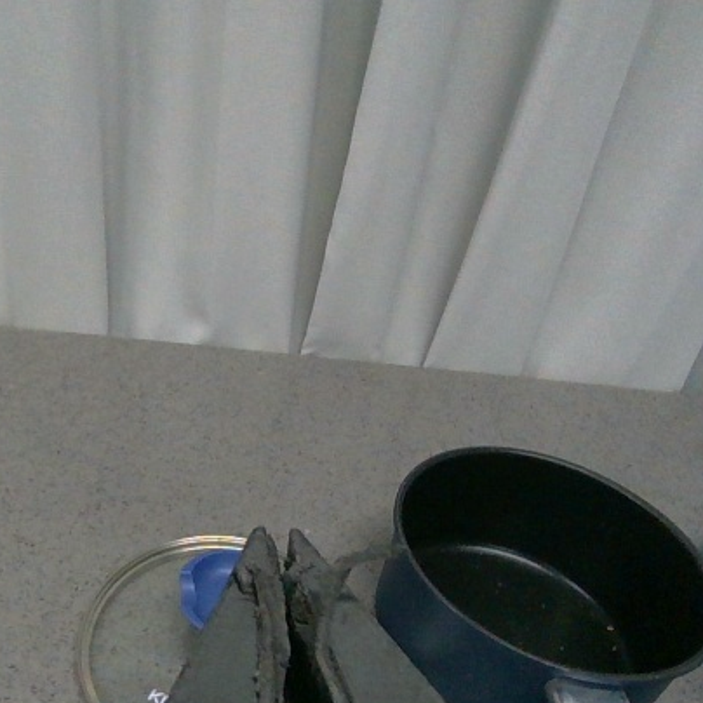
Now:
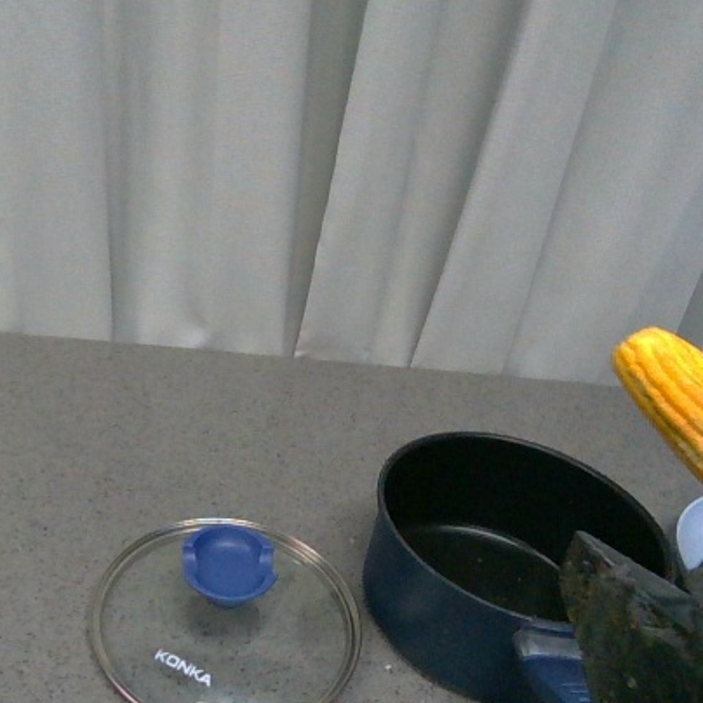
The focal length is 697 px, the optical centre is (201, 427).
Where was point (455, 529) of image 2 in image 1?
[473, 550]
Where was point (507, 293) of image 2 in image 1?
[529, 290]
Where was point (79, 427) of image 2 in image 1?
[71, 431]
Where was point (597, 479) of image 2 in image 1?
[634, 503]
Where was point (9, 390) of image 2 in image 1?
out of view
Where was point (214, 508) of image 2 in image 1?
[215, 524]
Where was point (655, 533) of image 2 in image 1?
[699, 566]
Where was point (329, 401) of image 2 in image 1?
[338, 403]
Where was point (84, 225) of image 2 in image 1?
[78, 213]
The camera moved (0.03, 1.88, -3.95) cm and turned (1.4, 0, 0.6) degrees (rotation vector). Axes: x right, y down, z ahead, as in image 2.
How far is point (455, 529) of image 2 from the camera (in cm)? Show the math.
Match in image 1: (473, 550)
Lens distortion: small
Without the rotation = (473, 550) rotated by (-1.4, 0, -0.6) degrees = (476, 565)
Shift in y = 565 - 529 = 36 px
Pixels from centre = 565 - 427 = 138 px
Depth = (focal length × move down - pixels from centre × move ahead) / shift = (697 × 1.88 - 138 × (-3.95)) / 36 = (1310.36 - (-545.1)) / 36 = 1855.46 / 36 = 51.5 cm
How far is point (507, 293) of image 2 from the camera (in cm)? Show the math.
Match in image 1: (529, 290)
Lens distortion: small
Without the rotation = (529, 290) rotated by (-1.4, 0, -0.6) degrees = (526, 304)
Shift in x = 526 - 507 = 19 px
Pixels from centre = 526 - 201 = 325 px
Depth = (focal length × move right - pixels from centre × move ahead) / shift = (697 × 0.03 - 325 × (-3.95)) / 19 = (20.91 - (-1283.75)) / 19 = 1304.66 / 19 = 68.7 cm
